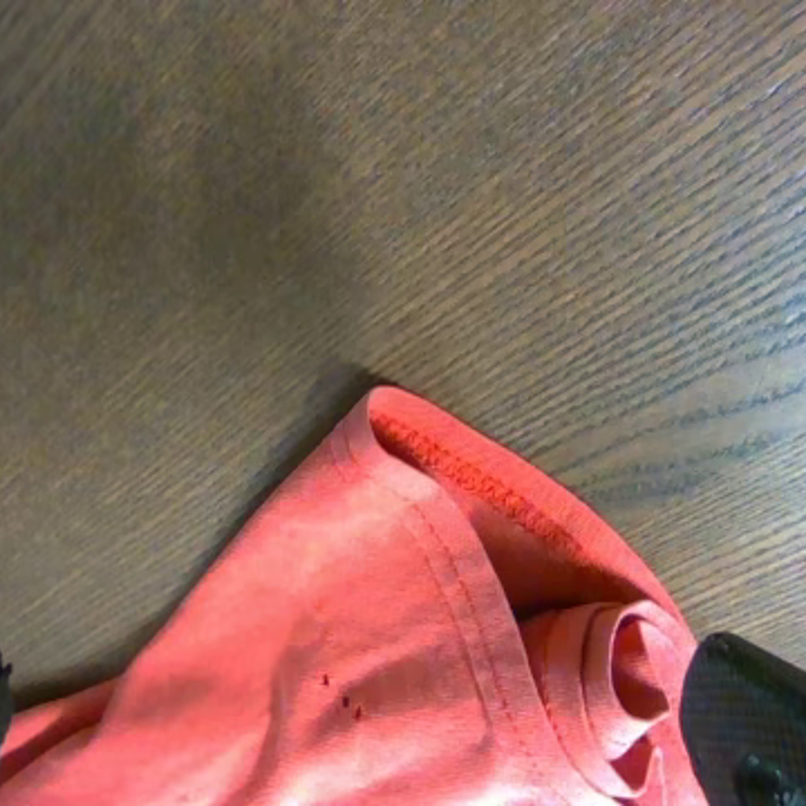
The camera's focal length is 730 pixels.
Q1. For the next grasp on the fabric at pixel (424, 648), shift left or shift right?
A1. Right

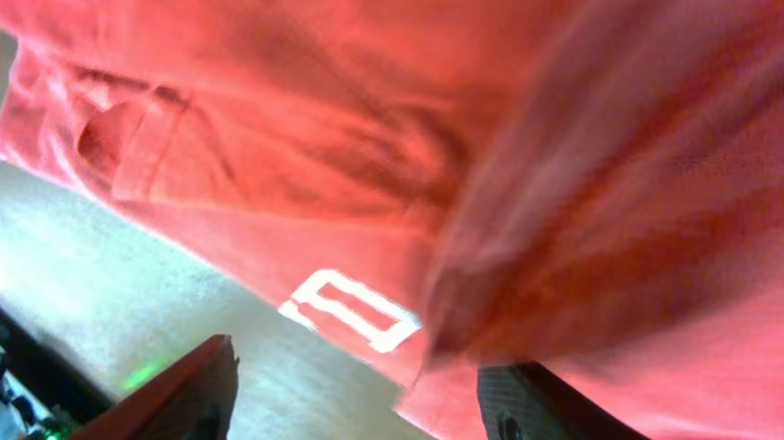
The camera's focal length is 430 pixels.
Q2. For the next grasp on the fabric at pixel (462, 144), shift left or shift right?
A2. Right

